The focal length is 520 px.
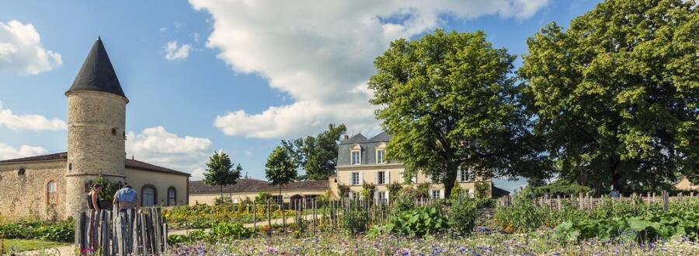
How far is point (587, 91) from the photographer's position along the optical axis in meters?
22.1

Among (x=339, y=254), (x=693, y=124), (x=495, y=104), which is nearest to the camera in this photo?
(x=339, y=254)

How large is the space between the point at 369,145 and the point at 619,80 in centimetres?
2655

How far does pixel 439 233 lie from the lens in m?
10.2

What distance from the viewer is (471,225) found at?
1123cm

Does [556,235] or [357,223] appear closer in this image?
[556,235]

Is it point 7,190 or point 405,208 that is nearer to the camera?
point 405,208

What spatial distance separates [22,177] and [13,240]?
19.8m

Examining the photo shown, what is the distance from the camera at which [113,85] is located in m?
30.6

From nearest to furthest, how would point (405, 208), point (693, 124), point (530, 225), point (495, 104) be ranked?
point (530, 225) → point (405, 208) → point (693, 124) → point (495, 104)

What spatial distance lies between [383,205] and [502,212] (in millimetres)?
3329

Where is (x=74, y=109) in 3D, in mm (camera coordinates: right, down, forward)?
(-15503, -1053, 29344)

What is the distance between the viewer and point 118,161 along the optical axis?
30594 mm

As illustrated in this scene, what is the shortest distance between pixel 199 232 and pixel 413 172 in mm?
15464

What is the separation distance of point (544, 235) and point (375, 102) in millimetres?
18943

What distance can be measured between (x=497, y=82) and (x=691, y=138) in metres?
8.39

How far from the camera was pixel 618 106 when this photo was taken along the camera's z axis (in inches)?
885

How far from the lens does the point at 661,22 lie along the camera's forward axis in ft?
73.8

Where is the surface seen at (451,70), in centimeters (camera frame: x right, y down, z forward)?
(493, -277, 2506)

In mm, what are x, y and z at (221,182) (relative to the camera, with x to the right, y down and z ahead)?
(-9365, 3985, 38094)

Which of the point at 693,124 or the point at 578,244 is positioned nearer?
the point at 578,244

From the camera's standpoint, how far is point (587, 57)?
2367 cm

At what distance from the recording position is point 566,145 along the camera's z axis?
2558 centimetres
